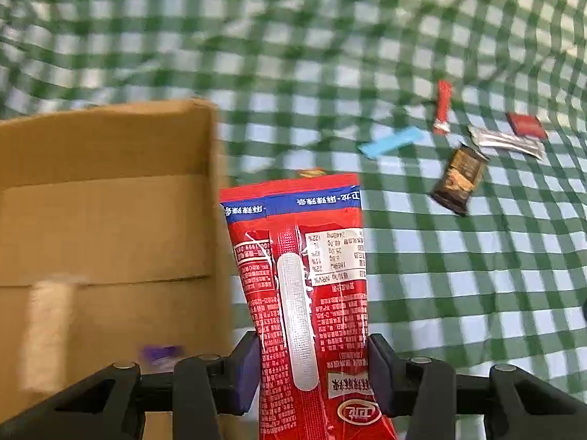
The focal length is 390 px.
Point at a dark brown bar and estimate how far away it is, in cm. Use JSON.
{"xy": [458, 174], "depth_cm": 48.7}
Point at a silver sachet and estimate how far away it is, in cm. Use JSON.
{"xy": [507, 142], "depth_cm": 55.4}
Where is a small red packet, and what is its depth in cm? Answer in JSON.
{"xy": [526, 125], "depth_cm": 58.9}
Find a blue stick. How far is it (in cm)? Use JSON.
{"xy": [390, 142], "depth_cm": 50.8}
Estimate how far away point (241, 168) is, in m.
0.452
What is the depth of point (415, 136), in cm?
52.3
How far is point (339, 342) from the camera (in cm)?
14.9
